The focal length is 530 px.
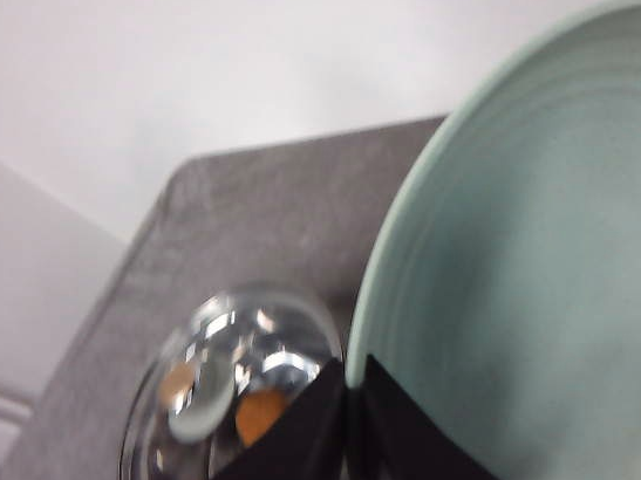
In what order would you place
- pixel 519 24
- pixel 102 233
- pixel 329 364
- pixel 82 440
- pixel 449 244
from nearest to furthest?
pixel 329 364 → pixel 449 244 → pixel 519 24 → pixel 82 440 → pixel 102 233

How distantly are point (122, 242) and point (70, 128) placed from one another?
60.7 centimetres

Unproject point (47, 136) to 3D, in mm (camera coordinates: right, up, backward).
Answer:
(-609, 232, -1233)

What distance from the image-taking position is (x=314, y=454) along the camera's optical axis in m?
0.08

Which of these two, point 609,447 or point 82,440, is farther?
point 82,440

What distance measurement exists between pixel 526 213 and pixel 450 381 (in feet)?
0.17

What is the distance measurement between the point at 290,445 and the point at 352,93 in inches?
28.18

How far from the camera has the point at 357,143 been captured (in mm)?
792

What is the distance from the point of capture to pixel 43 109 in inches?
44.46

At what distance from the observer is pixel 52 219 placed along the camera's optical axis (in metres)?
1.55

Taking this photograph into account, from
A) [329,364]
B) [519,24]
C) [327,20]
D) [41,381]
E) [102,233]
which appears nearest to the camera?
[329,364]

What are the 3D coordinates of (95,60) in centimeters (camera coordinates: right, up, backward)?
(-37.0, 29.7, -90.8)

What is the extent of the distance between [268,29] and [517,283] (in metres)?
0.64

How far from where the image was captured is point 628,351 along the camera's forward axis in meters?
0.16

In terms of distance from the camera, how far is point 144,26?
78.9 cm

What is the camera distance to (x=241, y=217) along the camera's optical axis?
856mm

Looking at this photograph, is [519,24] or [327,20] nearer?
[519,24]

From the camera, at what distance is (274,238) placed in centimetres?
77.9

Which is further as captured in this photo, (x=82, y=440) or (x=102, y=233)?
(x=102, y=233)

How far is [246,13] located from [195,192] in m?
0.38

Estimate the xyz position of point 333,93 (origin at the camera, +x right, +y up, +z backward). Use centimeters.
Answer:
(1.9, 21.3, -77.0)

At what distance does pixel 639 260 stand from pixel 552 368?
0.139 ft

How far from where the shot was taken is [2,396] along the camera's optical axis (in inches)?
57.26
